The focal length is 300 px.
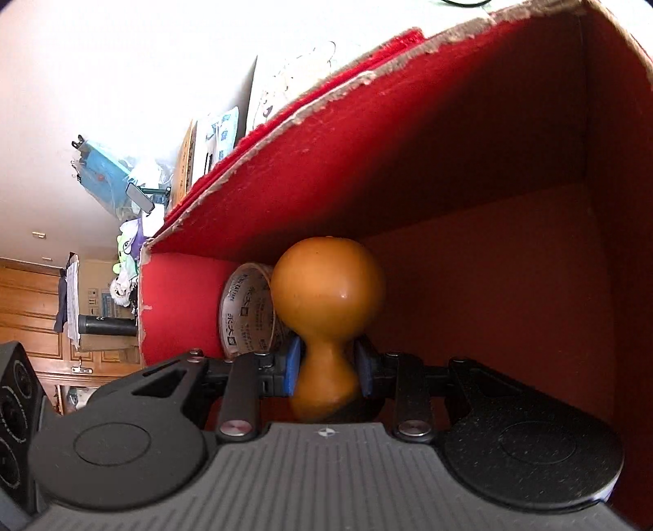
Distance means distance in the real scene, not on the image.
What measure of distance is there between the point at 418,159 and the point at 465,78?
4.6cm

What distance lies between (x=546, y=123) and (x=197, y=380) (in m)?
0.142

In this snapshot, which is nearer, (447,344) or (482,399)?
(482,399)

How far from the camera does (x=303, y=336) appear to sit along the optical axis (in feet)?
0.388

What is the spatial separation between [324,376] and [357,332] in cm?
2.2

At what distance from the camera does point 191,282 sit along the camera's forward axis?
23.8cm

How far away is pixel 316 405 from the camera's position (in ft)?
0.353

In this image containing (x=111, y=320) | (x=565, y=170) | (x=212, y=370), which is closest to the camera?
(x=212, y=370)

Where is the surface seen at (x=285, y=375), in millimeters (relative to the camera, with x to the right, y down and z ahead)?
(-14, 36, 94)

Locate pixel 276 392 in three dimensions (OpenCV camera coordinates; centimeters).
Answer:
(-1.7, 4.2, 9.2)

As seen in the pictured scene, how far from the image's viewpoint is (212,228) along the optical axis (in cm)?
17.8

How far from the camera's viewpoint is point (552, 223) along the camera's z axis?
0.430 ft

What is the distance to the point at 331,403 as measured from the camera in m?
0.106

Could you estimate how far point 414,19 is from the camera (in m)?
0.215

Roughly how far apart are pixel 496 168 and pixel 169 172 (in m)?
0.739

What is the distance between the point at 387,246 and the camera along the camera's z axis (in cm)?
20.6

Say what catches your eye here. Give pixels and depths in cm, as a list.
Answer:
- gourd (327,294): 11.2 cm
- red box (469,172): 12.2 cm

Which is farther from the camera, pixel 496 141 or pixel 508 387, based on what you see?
pixel 496 141
